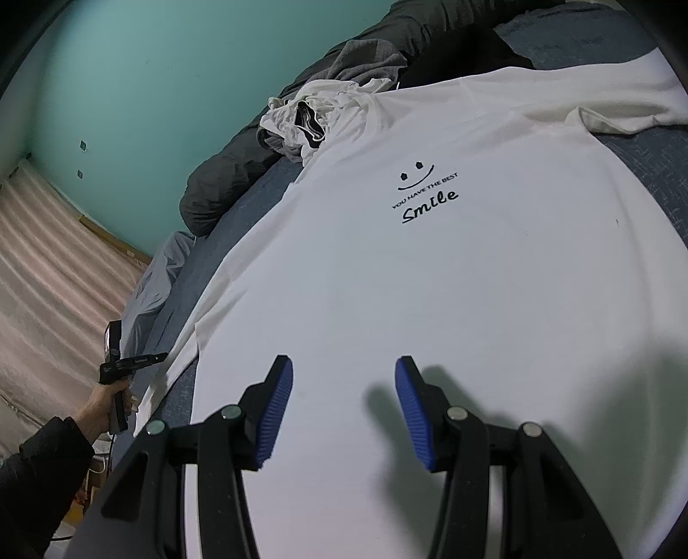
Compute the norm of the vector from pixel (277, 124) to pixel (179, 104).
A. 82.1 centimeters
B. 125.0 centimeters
A
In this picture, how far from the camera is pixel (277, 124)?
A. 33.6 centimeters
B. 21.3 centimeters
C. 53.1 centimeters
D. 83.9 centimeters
C
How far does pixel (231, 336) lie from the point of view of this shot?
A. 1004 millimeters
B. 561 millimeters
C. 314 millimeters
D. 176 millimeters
C
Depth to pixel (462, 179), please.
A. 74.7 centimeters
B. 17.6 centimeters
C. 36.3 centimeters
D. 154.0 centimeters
B
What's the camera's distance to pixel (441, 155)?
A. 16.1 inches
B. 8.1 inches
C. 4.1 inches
B
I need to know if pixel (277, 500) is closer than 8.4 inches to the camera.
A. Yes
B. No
A
